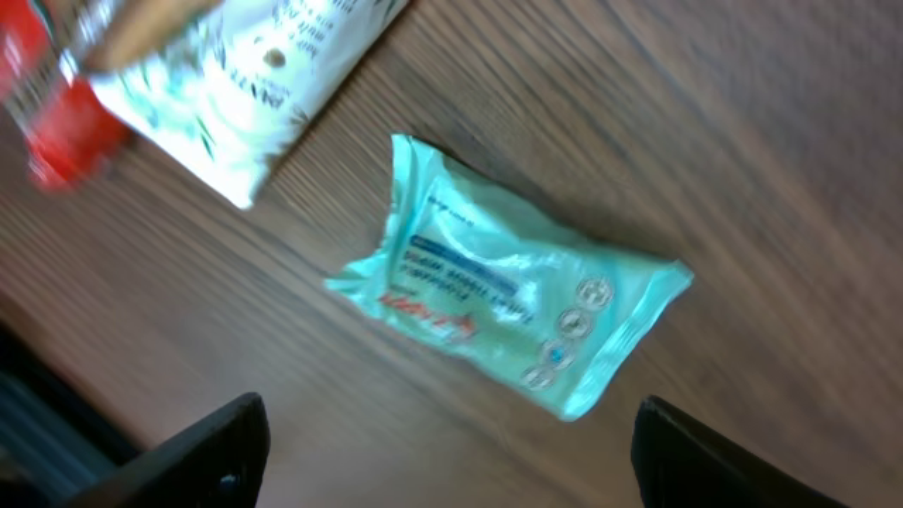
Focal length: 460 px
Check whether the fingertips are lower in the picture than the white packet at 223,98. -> yes
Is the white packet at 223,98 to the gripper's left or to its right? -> left
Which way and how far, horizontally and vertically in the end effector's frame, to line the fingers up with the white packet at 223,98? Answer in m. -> left by 0.088; up by 0.052
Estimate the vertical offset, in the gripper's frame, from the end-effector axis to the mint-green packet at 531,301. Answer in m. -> down by 0.025
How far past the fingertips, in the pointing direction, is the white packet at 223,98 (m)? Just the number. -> 0.114
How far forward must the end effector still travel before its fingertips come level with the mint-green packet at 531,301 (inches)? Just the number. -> 3.5
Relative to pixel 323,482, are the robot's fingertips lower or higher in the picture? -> higher
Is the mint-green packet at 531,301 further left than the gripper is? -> no
